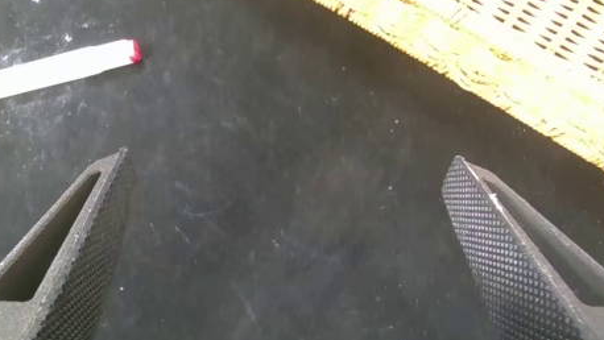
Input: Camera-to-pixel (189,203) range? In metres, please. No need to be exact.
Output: 0.27 m
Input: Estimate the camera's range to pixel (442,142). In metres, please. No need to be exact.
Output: 0.26 m
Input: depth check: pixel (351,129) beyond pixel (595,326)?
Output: yep
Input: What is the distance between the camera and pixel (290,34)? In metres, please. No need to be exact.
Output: 0.28 m
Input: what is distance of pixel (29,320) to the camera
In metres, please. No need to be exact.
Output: 0.07 m
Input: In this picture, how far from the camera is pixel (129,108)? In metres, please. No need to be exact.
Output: 0.28 m
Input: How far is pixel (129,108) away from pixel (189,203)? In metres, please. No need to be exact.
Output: 0.08 m
